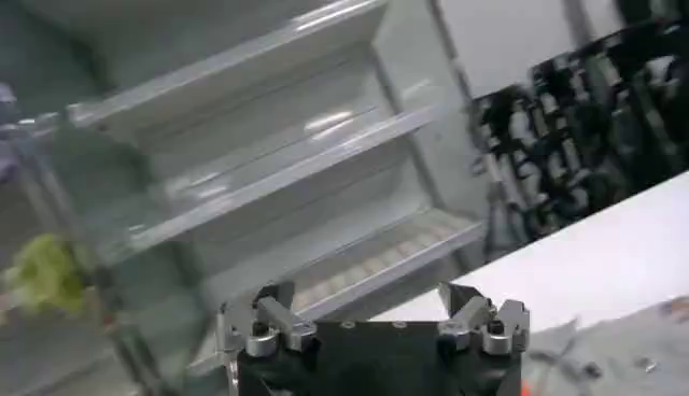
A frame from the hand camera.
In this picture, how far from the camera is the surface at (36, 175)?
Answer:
Roughly 75.0cm.
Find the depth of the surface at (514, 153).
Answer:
Roughly 116.9cm.
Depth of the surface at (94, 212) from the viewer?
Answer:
Roughly 84.8cm.
